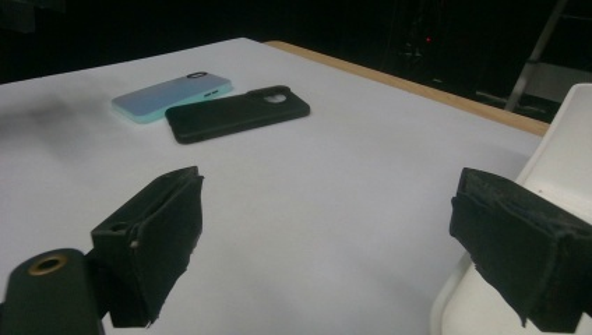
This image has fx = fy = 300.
range to the surface at (538,309) = 6.3cm.
camera range to the surface at (339,84) = 46.4cm.
the surface at (400,226) depth = 23.6cm.
